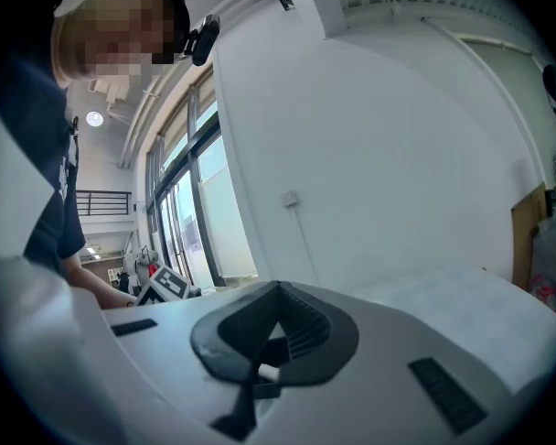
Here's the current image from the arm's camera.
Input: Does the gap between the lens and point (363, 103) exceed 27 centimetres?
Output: yes
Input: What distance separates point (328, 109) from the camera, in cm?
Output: approximately 62.7 centimetres
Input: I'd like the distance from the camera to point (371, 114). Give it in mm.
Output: approximately 527 millimetres
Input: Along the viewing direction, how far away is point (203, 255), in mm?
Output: approximately 1712 millimetres
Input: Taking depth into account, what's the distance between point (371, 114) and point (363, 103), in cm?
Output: approximately 9.3 centimetres
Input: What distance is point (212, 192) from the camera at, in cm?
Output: approximately 157.2 centimetres
